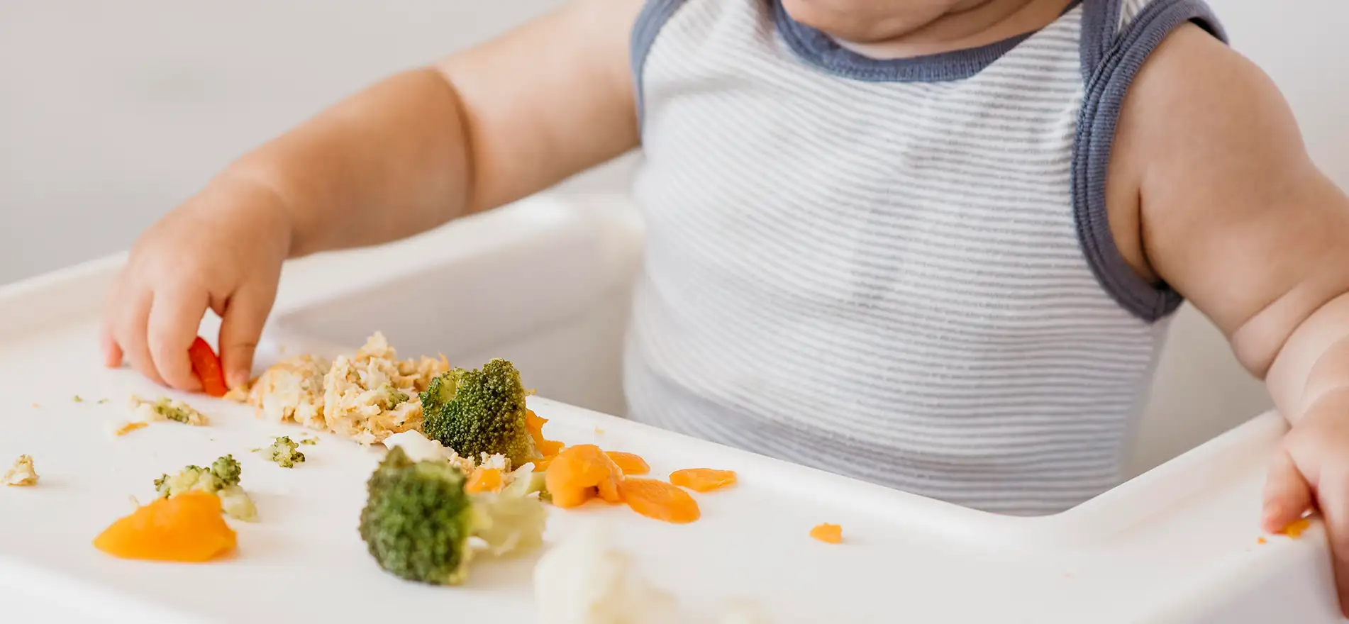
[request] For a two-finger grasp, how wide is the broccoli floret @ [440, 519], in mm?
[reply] Somewhere near 39 millimeters.
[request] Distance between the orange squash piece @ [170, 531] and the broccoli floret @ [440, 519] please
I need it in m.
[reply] The distance is about 0.095 meters.
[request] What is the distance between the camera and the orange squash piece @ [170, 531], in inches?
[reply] I'd estimate 26.8 inches.
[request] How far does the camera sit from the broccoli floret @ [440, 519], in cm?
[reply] It's about 65.4 centimeters away.
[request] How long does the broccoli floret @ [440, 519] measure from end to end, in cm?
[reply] around 5.8 centimeters
